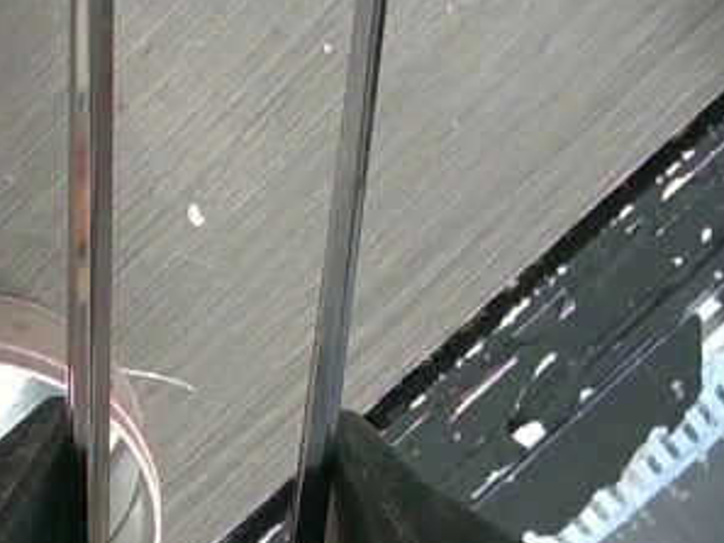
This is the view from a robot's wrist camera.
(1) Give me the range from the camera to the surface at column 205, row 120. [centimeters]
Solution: Depth: 35.6 centimeters.
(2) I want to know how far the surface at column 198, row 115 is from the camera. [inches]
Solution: I'd say 14.0 inches.
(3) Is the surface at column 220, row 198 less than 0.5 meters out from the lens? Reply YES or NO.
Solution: YES.
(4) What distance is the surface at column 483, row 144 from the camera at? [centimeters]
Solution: 39.6 centimeters.
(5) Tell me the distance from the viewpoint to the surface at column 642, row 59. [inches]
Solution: It's roughly 16.0 inches from the lens.
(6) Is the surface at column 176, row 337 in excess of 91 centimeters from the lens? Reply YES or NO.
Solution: NO.
